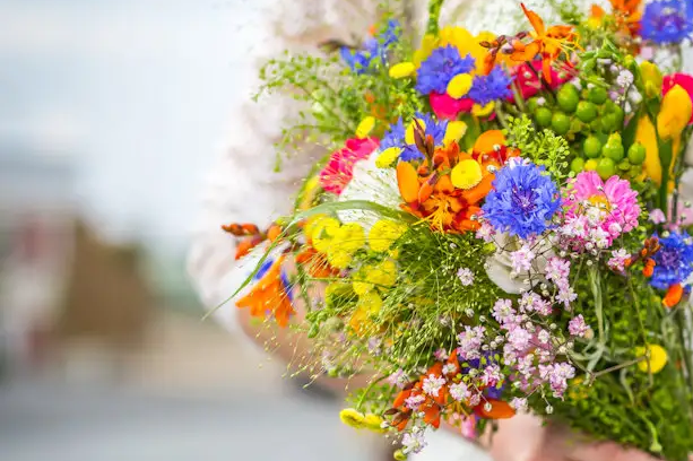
1. Tell me the actual length of the green berry cluster near (589,130). Use inches. Answer in a sentence.
It comes to about 2.4 inches.
